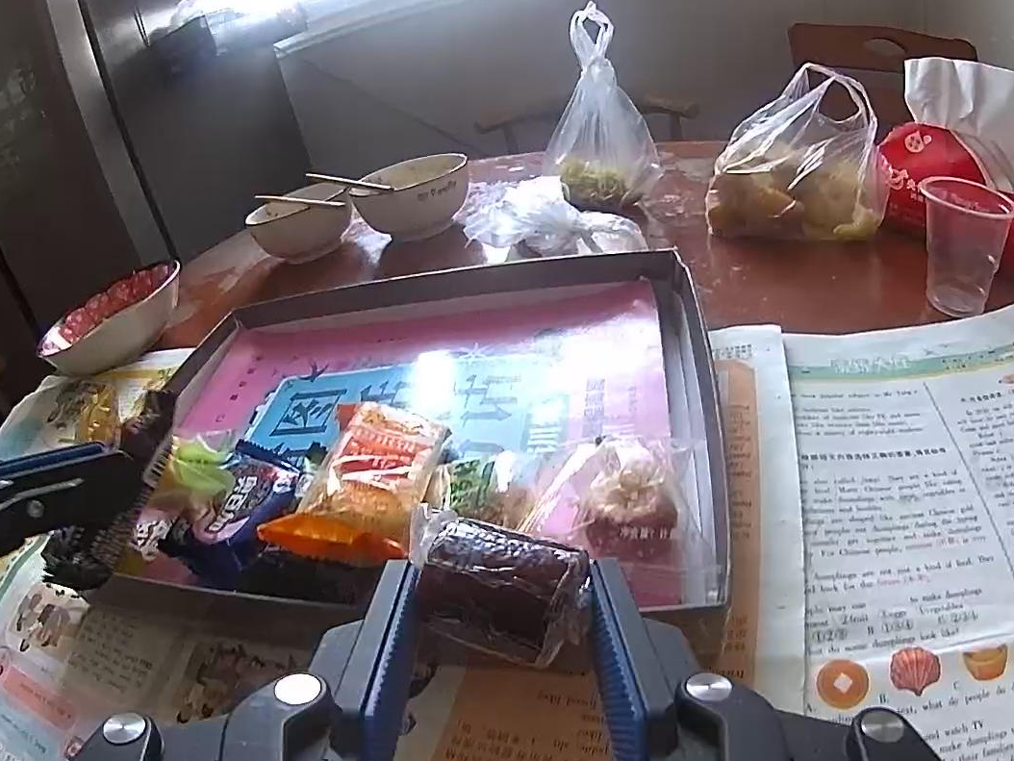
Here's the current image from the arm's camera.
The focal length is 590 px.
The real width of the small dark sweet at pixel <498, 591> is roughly 0.032 metres.
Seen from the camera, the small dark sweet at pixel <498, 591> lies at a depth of 0.110 metres.
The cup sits 0.248 metres from the camera.
